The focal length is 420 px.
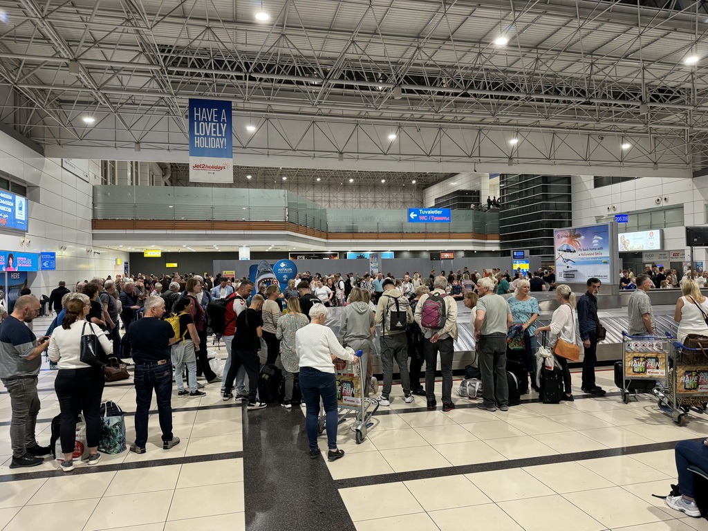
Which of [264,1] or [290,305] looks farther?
[264,1]

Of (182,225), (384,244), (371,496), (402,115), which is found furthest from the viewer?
(384,244)

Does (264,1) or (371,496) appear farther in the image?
(264,1)

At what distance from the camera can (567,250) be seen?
14625 millimetres

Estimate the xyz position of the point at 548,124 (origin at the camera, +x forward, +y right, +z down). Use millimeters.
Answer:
(18281, 8389, -6094)

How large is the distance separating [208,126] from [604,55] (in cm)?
1200

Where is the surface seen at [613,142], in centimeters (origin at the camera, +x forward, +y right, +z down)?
(1936, 1185, -560)

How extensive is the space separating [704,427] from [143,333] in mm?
6372

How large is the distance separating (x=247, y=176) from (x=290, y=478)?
37.3 metres

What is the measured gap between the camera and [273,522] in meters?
3.17

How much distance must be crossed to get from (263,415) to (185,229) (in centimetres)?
1889

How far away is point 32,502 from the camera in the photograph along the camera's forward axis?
350 cm

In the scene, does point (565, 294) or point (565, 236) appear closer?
point (565, 294)

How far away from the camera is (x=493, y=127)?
58.3 ft

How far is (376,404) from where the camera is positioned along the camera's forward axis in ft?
18.5

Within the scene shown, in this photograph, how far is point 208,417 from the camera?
222 inches

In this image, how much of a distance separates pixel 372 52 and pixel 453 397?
432 inches

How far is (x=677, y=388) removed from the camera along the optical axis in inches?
200

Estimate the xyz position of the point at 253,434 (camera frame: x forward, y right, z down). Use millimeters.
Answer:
(4949, -1174, 1973)

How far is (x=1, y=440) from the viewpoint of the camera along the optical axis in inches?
191

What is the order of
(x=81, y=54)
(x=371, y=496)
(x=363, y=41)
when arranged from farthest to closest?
(x=363, y=41) → (x=81, y=54) → (x=371, y=496)

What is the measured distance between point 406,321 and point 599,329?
2.92 m

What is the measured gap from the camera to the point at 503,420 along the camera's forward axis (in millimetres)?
5328
